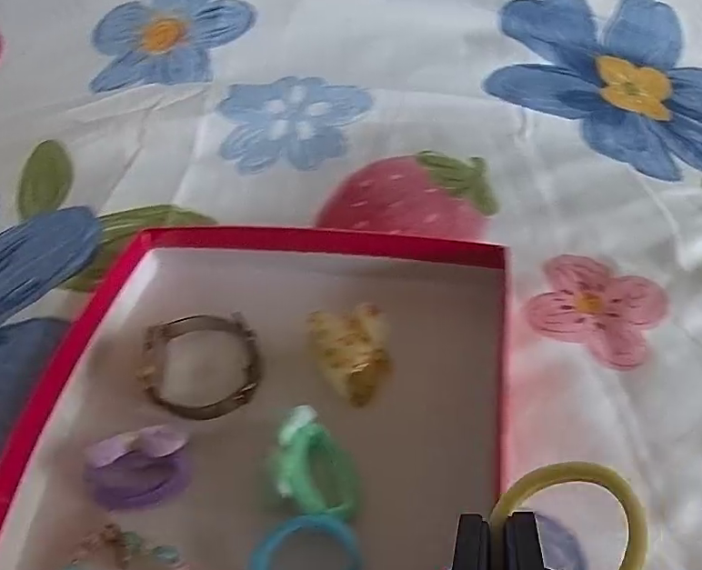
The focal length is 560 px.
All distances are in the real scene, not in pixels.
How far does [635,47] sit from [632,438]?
480 mm

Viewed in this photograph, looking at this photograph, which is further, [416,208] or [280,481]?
[416,208]

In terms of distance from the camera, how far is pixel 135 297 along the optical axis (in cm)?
33.9

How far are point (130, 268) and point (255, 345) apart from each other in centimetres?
11.0

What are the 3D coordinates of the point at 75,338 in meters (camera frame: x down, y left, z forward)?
(0.022, 0.157, 0.293)

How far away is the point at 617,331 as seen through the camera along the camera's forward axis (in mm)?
302

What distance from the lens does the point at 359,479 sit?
0.242 metres

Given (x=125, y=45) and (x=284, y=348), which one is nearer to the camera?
(x=284, y=348)

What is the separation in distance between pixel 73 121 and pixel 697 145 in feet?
1.894

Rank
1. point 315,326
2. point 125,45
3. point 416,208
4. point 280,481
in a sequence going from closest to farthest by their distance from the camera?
point 280,481 → point 315,326 → point 416,208 → point 125,45

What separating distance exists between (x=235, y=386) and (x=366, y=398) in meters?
0.069

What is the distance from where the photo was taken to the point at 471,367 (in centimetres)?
28.3

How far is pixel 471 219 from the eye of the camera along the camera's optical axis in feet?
1.218

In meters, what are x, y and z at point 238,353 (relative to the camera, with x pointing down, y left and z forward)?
(0.035, 0.061, 0.302)

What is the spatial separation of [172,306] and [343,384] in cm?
13.0

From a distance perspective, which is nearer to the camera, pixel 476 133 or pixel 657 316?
pixel 657 316

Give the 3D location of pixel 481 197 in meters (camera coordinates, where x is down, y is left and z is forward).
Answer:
(-0.062, -0.088, 0.385)

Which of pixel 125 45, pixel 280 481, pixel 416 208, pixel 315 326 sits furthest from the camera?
pixel 125 45

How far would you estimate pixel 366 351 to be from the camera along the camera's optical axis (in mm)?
266

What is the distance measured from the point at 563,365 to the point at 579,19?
16.71 inches

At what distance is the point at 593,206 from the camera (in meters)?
0.379

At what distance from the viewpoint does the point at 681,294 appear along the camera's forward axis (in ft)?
1.051

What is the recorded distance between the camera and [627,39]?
53.2cm
